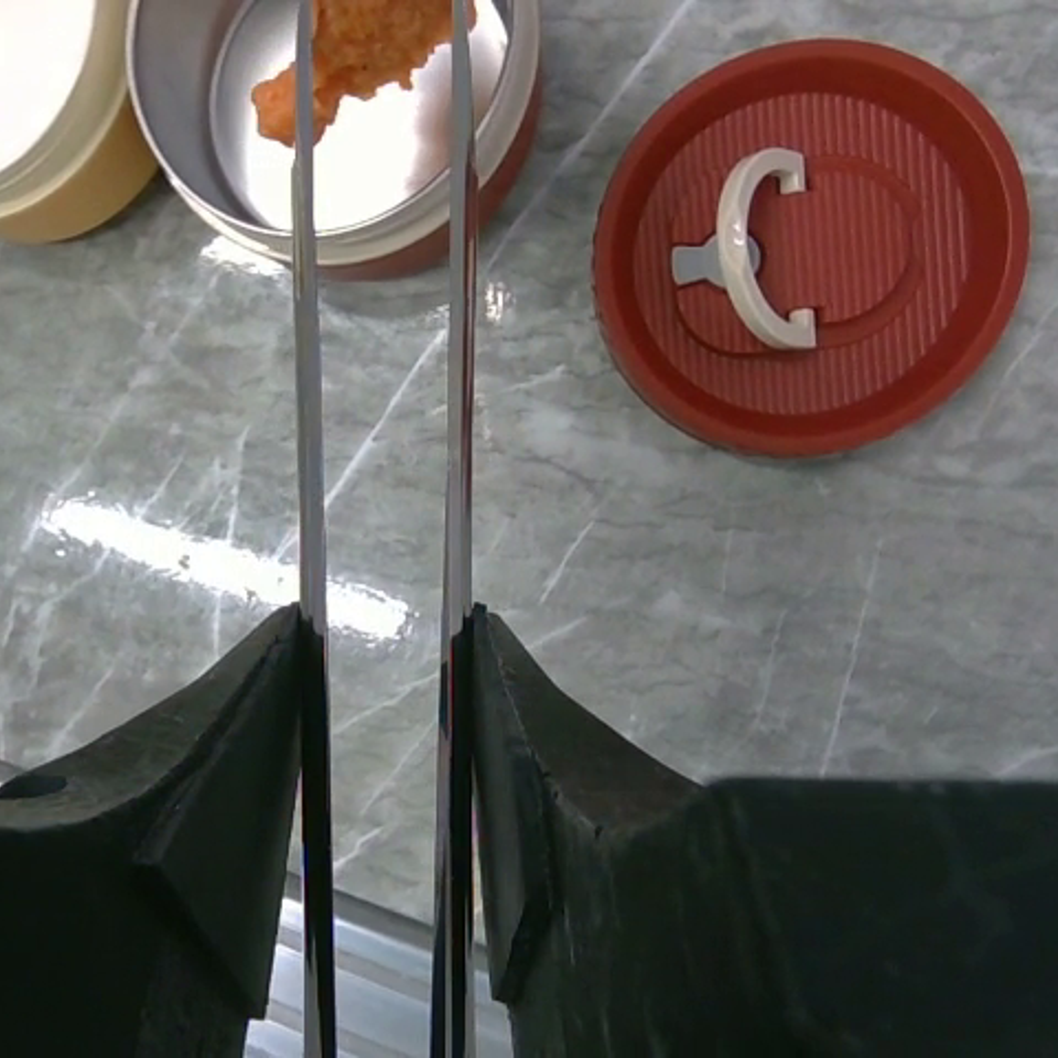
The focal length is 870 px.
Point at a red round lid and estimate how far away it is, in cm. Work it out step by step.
Position in the image: (810, 254)
Opposite edges: (596, 247), (1028, 247)
Span in pixels = 1028 - 596 = 432 px
Actual span ≈ 11.4 cm
Depth = focal length · actual span / span in pixels = 870 · 11.4 / 432 = 23.0 cm
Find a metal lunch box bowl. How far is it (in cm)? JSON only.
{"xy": [197, 56], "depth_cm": 26.6}
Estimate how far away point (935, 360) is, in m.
0.239
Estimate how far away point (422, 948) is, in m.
0.298
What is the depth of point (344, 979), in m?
0.305
